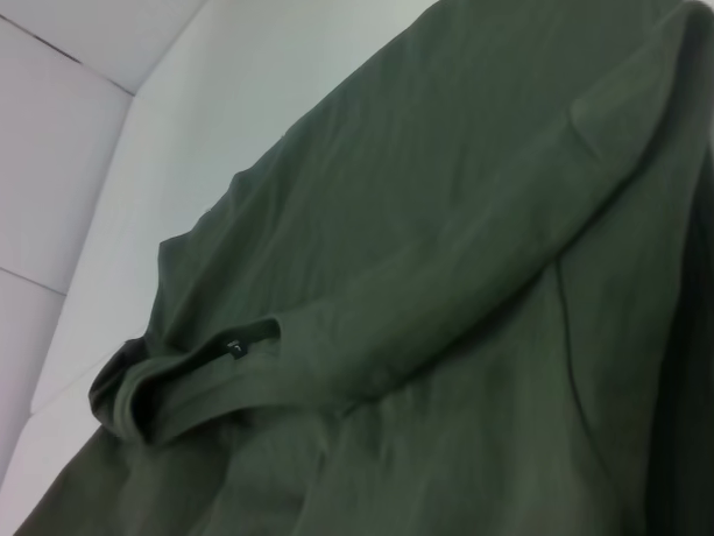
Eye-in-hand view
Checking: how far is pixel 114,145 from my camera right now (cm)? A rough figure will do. around 116 centimeters
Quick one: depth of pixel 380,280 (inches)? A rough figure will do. around 15 inches
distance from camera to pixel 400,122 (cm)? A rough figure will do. around 44 centimeters
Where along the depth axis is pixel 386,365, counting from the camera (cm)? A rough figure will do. around 33 centimeters
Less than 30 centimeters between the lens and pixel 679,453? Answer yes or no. yes
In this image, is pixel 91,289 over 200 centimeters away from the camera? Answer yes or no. no
